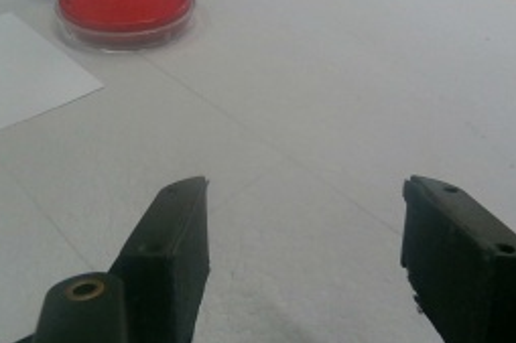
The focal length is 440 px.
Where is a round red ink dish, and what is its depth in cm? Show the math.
Location: (126, 9)
Endpoints: (57, 10), (191, 10)
Size in the image = 191 - 57 = 134 px
True size ≈ 7.4 cm
Distance = focal length × true size / size in the image = 440 × 7.4 / 134 = 24.3 cm
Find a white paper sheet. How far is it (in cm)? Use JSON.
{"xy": [7, 78], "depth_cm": 22.2}
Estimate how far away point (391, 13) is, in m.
0.30
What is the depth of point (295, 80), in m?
0.24
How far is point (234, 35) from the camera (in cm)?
26.5
